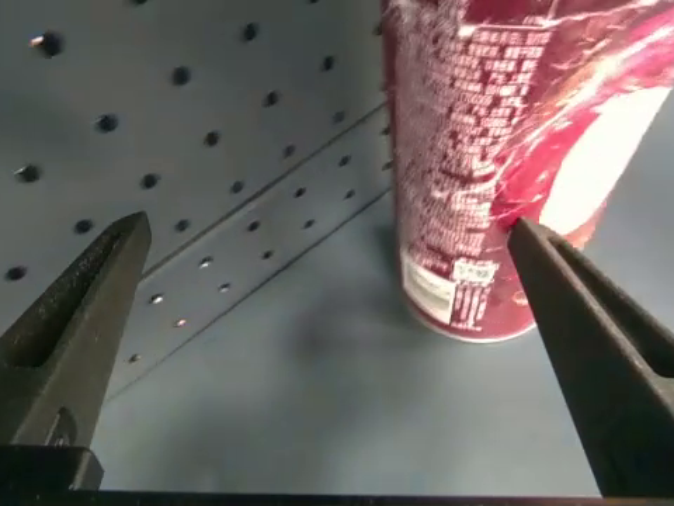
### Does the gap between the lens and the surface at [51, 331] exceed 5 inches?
No

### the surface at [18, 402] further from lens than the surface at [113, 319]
No

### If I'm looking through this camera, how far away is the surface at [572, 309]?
Looks like 3.9 inches.

